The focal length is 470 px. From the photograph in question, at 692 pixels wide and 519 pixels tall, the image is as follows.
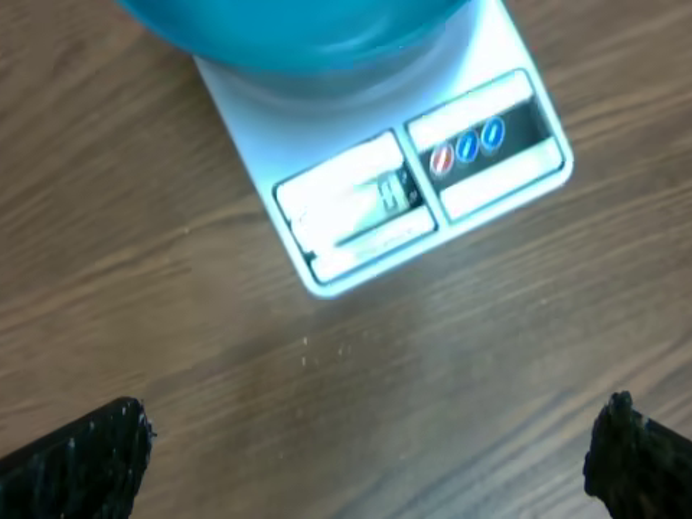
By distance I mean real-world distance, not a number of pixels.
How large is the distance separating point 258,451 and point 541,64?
10.22 inches

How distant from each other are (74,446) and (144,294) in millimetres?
194

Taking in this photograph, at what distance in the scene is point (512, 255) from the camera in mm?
246

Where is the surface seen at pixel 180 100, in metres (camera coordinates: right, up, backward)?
(-0.090, 0.087, -0.263)

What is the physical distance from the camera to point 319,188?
0.768 feet

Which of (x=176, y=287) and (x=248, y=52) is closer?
(x=248, y=52)

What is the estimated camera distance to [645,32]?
0.806 ft

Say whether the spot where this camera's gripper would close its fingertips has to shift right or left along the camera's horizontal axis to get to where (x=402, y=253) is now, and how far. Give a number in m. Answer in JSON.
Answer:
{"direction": "right", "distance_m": 0.023}

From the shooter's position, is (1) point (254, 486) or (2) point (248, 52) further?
(1) point (254, 486)

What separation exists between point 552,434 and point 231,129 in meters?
0.230

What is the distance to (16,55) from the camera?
271 millimetres

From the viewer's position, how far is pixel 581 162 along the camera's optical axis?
246 mm

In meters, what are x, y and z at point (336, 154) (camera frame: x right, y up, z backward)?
(-0.004, 0.052, -0.233)

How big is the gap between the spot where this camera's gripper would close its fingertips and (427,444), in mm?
168

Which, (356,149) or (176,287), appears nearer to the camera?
(356,149)

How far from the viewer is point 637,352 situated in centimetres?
23.9

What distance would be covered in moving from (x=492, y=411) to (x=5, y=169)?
296 mm

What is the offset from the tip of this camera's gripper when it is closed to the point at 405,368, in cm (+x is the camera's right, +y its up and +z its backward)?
(2.6, -2.4, -15.3)

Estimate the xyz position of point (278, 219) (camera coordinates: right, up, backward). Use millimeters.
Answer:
(-33, 20, -236)

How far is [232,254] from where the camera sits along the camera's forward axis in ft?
0.843

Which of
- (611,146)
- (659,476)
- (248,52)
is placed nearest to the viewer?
(659,476)

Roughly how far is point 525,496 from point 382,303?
0.128 meters

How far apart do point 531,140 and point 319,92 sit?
0.109 metres

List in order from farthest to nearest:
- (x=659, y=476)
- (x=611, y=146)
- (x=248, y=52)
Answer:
(x=611, y=146) → (x=248, y=52) → (x=659, y=476)

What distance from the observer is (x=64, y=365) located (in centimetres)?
26.1

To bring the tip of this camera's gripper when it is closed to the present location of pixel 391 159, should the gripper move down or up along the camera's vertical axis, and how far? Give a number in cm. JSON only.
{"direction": "up", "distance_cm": 8.4}

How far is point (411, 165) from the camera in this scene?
23.2cm
